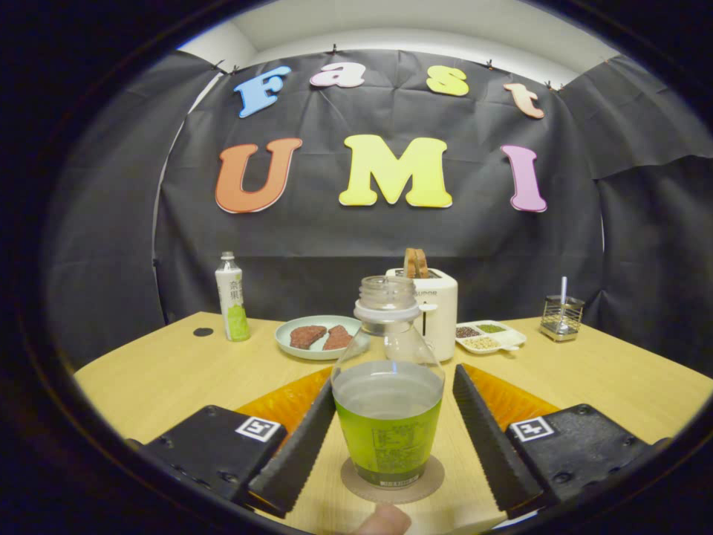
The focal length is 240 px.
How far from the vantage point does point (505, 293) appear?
67.3 cm

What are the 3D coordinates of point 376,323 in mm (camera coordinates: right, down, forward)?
(10, 32, 116)

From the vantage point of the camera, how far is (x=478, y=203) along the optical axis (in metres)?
0.668

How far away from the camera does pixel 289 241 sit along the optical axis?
701 millimetres

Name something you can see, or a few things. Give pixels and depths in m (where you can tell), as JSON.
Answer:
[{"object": "clear uncapped bottle", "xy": [389, 417]}, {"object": "plate", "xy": [290, 342], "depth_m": 0.451}, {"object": "round brown coaster", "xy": [423, 481]}, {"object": "white toaster", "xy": [432, 305], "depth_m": 0.360}, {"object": "wooden table", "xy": [163, 379]}, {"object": "capped bottle", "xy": [232, 298], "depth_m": 0.472}]

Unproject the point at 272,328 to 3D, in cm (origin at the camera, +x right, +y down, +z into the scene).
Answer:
(-23.4, 18.5, 60.2)

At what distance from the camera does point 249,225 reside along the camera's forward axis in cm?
70.3

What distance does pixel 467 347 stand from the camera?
0.417 metres

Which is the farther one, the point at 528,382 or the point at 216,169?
the point at 216,169

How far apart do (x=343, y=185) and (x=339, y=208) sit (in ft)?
0.282

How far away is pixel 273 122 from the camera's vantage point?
2.306ft

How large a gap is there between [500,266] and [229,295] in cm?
77.1

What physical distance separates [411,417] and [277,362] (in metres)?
0.377

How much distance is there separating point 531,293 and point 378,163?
72.7cm

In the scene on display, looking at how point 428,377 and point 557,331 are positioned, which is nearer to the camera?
point 428,377

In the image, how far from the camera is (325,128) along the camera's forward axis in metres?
0.699

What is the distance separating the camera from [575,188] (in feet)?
2.067

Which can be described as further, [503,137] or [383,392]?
[503,137]
